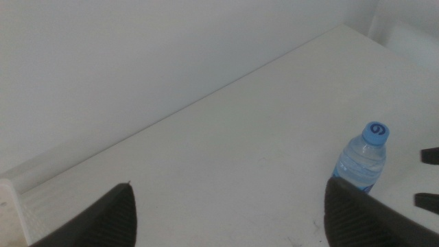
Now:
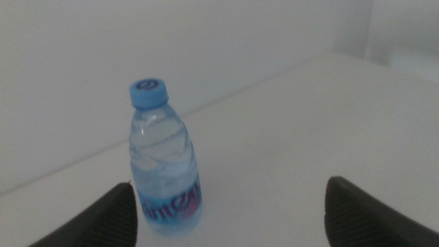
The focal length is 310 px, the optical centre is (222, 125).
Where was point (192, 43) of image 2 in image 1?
[231, 43]
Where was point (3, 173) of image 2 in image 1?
[112, 139]
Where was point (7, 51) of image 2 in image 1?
[117, 71]
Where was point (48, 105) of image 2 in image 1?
[139, 97]
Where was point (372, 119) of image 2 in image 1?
[358, 102]
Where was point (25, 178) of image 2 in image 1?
[124, 141]
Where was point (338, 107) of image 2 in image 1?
[336, 89]
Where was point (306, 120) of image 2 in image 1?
[312, 101]
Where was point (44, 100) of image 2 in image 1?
[137, 95]
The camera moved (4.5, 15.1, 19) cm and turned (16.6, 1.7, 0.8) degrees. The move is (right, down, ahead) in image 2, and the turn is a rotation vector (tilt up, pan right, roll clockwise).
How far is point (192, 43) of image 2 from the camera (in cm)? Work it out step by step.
In image 1: (231, 43)
Lens distortion: small
Without the rotation = (231, 43) rotated by (-16.6, -1.7, -0.8) degrees = (221, 135)
Parallax in y = 135 - 43 = 92 px
Pixels from centre = 135 - 125 = 10 px
Depth = (focal length * move down - pixels from centre * move ahead) / parallax = (310 * 15.1 - 10 * 19) / 92 = (4681 - 190) / 92 = 4491 / 92 = 48.8 cm
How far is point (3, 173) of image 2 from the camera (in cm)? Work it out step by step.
In image 1: (112, 139)
Lens distortion: small
Without the rotation = (112, 139) rotated by (-16.6, -1.7, -0.8) degrees = (96, 235)
Parallax in x = 96 - 3 = 93 px
Pixels from centre = 96 - 222 = -126 px
Depth = (focal length * move right - pixels from centre * move ahead) / parallax = (310 * 4.5 - (-126) * 19) / 93 = (1395 - (-2394)) / 93 = 3789 / 93 = 40.7 cm
